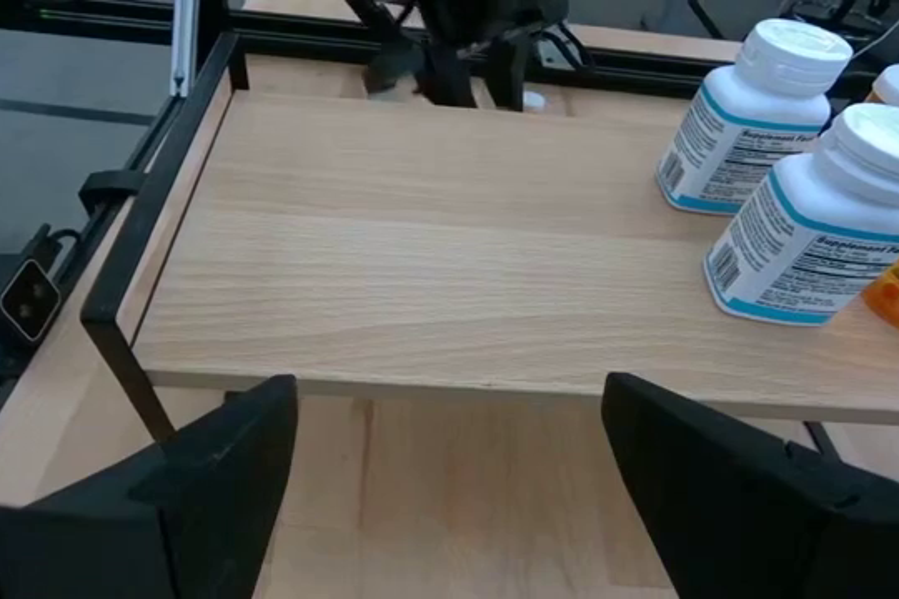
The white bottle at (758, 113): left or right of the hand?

right

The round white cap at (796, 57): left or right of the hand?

right

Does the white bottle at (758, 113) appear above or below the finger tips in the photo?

above

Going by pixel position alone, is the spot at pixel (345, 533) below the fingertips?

yes

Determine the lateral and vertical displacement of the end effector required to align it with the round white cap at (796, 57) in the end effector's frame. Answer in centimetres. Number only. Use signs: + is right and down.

14.9, -7.2

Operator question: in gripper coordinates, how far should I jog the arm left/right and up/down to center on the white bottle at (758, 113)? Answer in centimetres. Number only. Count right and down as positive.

14.6, -5.0

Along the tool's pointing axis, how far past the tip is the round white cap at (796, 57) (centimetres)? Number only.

13.8

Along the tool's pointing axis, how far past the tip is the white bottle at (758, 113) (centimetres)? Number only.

14.8

